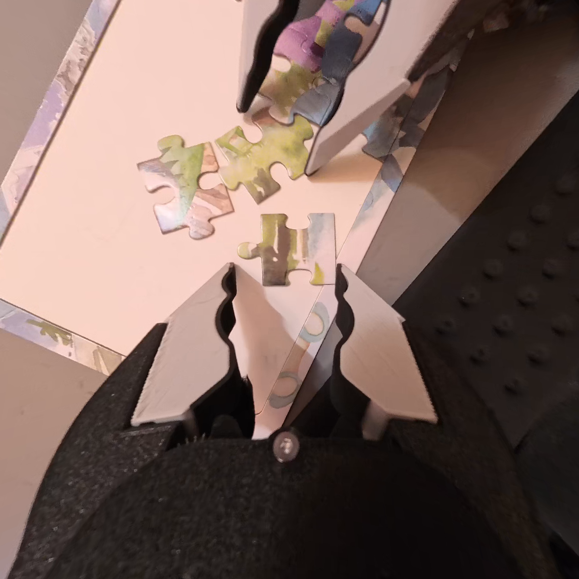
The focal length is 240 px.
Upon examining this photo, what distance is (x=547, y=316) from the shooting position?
140mm

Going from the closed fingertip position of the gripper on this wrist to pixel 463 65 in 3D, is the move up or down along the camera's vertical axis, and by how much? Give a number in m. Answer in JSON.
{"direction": "up", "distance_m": 0.131}

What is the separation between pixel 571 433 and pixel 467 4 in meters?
0.212

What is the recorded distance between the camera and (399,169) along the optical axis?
0.158 metres

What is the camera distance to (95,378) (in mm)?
152

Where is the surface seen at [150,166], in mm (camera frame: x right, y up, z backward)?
(-87, 77, -151)

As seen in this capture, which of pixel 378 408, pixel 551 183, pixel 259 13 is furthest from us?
pixel 551 183

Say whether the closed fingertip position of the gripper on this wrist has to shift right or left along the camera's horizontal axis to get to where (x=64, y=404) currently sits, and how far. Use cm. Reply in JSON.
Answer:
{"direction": "left", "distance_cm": 14.1}

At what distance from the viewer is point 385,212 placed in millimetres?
159

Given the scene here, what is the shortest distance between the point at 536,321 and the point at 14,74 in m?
0.340

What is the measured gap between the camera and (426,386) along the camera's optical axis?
68 millimetres

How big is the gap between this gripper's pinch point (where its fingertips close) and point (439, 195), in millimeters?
110

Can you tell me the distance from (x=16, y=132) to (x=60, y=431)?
185 millimetres

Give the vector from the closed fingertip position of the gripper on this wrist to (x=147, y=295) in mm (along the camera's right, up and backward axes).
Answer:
(-89, -18, 0)

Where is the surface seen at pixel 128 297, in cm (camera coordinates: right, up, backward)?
(-10.1, -0.5, -15.2)

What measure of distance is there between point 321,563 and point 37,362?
0.196m

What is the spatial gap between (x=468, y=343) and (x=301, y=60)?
0.660ft

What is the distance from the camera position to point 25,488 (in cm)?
15.2

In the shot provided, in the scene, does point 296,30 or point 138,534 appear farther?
point 296,30

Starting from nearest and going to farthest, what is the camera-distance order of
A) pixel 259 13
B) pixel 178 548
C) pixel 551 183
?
1. pixel 178 548
2. pixel 259 13
3. pixel 551 183

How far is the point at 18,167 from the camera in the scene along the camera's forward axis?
14.7 cm

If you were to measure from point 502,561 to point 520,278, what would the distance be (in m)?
0.153

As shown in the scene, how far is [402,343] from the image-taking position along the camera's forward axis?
0.268 ft

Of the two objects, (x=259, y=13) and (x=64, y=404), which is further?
(x=64, y=404)

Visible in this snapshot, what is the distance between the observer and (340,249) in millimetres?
158

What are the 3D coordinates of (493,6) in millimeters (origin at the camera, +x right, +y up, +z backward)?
(66, 91, -78)

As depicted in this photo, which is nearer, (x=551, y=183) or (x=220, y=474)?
(x=220, y=474)
